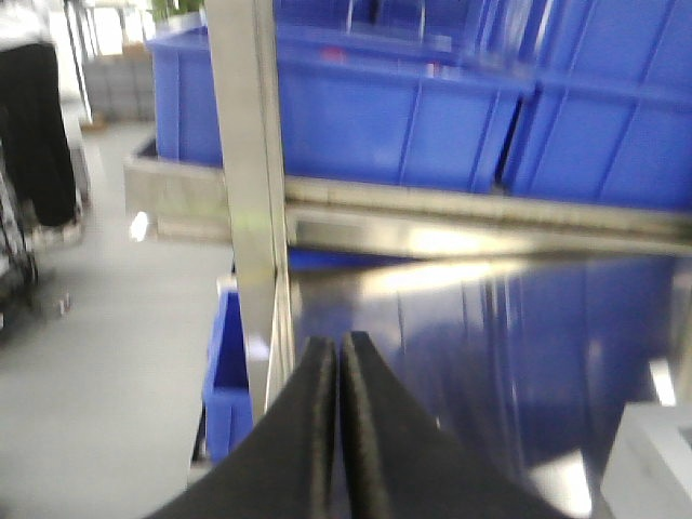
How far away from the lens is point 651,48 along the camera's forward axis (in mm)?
662

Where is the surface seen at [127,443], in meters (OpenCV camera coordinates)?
(-0.535, 0.534, 1.400)

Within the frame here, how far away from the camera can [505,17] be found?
0.846m

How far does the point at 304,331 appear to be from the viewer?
0.539 m

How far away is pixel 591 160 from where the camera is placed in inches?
28.49

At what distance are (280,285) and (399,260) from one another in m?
0.160

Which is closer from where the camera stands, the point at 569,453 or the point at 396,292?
the point at 569,453

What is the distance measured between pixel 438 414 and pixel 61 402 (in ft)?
4.711

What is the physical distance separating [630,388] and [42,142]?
7.309ft

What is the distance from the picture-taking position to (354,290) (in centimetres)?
60.9

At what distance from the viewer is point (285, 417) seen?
84 millimetres

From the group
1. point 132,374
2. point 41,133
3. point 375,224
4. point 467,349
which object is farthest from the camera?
point 41,133

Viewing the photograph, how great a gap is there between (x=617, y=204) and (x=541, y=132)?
0.536 feet

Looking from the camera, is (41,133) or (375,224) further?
(41,133)

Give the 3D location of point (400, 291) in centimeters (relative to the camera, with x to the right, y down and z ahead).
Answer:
(7.6, 6.1, 60.5)

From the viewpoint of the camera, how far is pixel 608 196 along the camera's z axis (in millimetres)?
748

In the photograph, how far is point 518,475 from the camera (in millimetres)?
379

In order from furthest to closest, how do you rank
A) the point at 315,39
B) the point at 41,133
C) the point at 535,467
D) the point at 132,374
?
the point at 41,133 > the point at 132,374 > the point at 315,39 > the point at 535,467

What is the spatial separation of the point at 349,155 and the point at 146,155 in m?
0.263

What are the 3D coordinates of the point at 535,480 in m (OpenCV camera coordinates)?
(0.140, 0.168, 0.374)

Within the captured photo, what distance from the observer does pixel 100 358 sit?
1.708 meters

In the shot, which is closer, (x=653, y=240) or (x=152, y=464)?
(x=653, y=240)

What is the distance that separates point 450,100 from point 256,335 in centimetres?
39.0
